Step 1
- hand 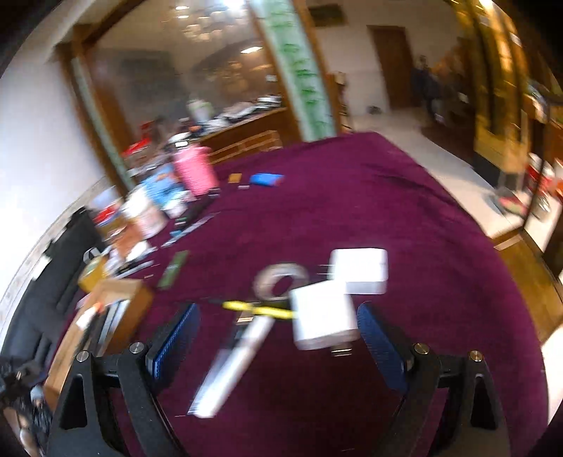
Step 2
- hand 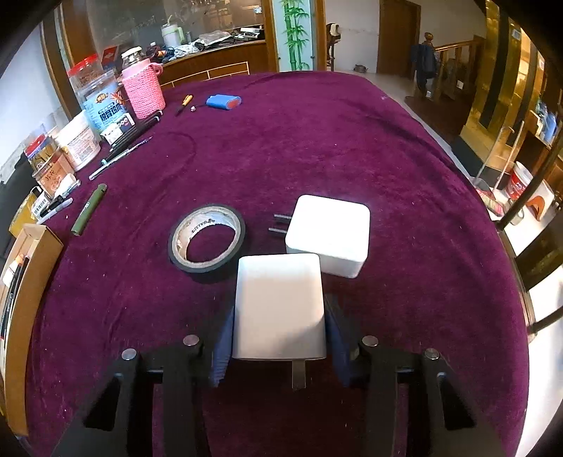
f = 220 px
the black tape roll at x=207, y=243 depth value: 16.2 cm.
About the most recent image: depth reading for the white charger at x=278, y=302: 10.4 cm.
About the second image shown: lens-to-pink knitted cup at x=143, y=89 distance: 31.2 cm.
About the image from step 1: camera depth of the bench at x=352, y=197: 34.4 cm.
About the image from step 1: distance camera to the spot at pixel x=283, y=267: 25.3 cm.
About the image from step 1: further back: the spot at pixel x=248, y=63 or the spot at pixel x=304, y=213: The spot at pixel x=248, y=63.
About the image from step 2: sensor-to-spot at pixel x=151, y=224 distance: 17.9 cm.
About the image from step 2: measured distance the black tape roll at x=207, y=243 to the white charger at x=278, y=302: 8.5 cm.
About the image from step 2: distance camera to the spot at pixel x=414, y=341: 10.6 cm.
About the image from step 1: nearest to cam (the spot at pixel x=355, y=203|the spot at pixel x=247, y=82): The spot at pixel x=355, y=203.
